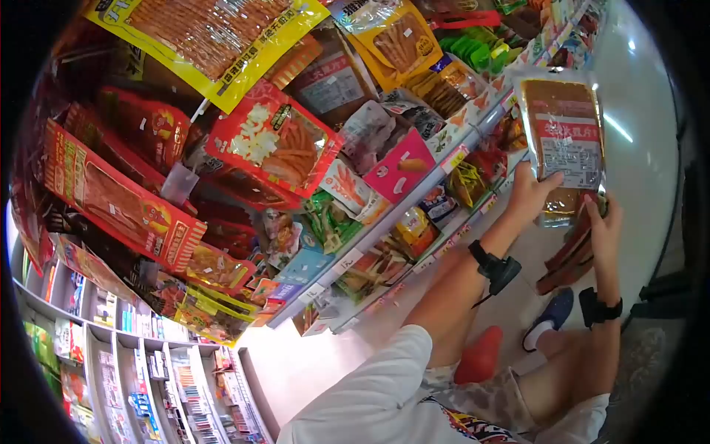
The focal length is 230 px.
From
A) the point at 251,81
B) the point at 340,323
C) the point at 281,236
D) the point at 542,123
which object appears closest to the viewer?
the point at 251,81

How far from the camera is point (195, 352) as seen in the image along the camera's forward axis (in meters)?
1.165

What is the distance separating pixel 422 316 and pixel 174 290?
1.981ft

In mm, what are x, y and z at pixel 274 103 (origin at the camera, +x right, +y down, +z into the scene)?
(-138, -201, 344)

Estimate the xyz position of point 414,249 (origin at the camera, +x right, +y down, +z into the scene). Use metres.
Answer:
(0.217, 0.109, 0.781)

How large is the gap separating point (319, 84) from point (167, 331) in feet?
6.323

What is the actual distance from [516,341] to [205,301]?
1231mm

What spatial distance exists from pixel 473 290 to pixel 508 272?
74 millimetres

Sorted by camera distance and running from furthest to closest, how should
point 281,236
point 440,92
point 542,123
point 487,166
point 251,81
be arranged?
point 487,166, point 281,236, point 440,92, point 542,123, point 251,81

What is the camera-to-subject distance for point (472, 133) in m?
0.501

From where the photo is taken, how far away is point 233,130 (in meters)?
0.323

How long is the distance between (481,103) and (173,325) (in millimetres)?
2202

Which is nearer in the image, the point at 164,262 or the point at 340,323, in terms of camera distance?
the point at 164,262

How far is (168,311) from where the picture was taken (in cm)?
44.7

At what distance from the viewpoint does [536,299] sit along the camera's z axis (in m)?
0.695

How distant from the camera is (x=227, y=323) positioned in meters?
0.547

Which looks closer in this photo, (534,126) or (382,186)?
(534,126)

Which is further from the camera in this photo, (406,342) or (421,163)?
(421,163)

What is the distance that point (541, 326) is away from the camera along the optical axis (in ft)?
1.802

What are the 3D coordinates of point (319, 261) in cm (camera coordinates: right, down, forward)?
(-9.1, 11.3, 58.9)

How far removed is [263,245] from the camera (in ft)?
2.135

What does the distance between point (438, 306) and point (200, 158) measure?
520mm

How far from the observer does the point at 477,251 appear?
323mm
